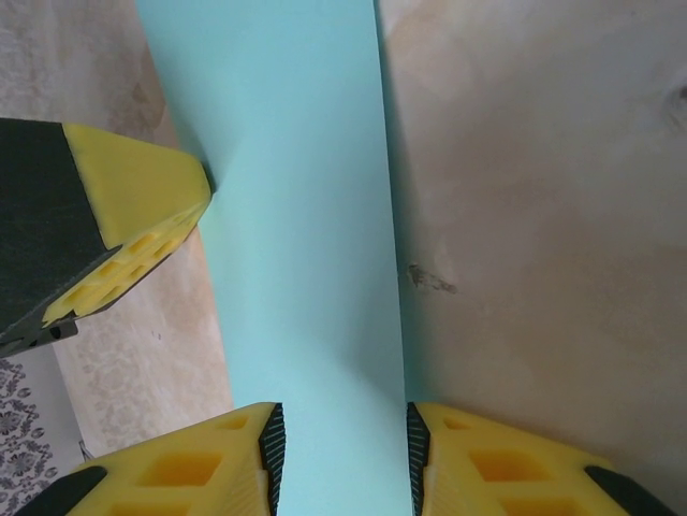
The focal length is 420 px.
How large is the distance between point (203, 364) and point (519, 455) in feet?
0.50

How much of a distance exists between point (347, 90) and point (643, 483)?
0.09 meters

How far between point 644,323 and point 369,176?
0.183 ft

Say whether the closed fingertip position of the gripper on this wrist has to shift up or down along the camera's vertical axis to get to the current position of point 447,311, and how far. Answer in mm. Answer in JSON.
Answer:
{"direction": "up", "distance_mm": 25}

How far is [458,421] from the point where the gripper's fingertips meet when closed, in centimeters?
2.6

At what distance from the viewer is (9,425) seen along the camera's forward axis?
21.64 inches

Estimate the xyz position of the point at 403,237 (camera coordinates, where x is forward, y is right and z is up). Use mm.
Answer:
(90, 13, 5)

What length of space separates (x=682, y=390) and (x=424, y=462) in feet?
0.14

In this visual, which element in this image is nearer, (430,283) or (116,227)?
(430,283)

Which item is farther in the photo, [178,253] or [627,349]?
[178,253]

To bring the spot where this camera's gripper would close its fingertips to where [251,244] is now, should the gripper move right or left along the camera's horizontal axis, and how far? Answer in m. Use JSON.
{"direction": "left", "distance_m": 0.029}

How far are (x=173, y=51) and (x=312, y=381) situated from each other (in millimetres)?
115

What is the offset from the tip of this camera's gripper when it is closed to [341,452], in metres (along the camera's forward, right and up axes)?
(0.031, -0.001, -0.021)

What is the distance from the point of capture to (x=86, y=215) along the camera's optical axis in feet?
0.35

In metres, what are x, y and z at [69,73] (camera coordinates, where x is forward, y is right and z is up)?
(0.224, -0.147, 0.101)

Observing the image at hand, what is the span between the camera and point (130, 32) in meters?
0.16

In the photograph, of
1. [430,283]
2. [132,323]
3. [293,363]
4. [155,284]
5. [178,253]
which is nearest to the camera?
[430,283]

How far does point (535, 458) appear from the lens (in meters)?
0.07

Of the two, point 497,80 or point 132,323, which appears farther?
point 132,323

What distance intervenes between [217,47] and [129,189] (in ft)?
0.15

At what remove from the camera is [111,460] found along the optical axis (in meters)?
0.07

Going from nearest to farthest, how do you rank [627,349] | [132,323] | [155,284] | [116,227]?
[627,349] → [116,227] → [155,284] → [132,323]

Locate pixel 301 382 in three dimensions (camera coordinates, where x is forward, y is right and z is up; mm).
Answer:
(131, -13, -37)

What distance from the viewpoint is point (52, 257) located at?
4.08 inches

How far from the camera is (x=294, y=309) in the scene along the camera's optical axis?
124 mm

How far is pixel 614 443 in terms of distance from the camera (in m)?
0.07

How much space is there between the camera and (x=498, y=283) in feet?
0.25
